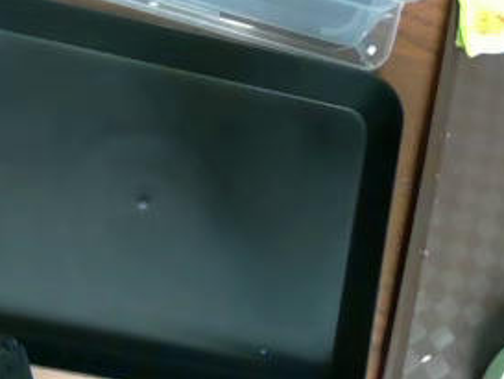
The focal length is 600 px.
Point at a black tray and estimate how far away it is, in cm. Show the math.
Position in the image: (124, 185)
Edges: (84, 371), (146, 25)
Size in pixels = sqrt((146 - 84)**2 + (371 - 25)**2) = 352 px
Physical size ~ 19.5 cm
Depth = focal length * physical size / size in pixels = 600 * 19.5 / 352 = 33.2 cm
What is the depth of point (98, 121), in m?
0.351
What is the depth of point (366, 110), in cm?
36.7
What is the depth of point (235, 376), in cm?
33.0
